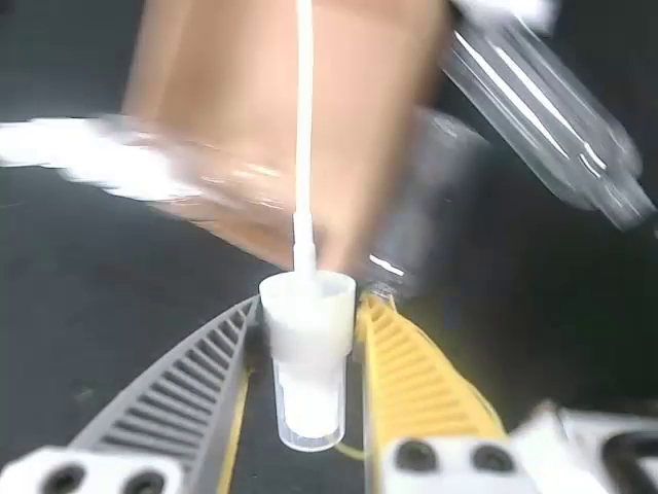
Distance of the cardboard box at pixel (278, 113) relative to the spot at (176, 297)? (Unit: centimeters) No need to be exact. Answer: 16 centimeters
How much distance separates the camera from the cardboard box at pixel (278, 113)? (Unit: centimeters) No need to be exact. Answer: 33 centimeters
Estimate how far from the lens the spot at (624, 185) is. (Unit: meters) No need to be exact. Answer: 0.24 meters
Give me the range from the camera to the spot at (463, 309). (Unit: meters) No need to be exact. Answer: 0.28 meters
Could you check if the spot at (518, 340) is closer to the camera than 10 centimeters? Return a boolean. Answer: false
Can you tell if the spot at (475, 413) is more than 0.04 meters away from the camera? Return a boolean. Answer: true
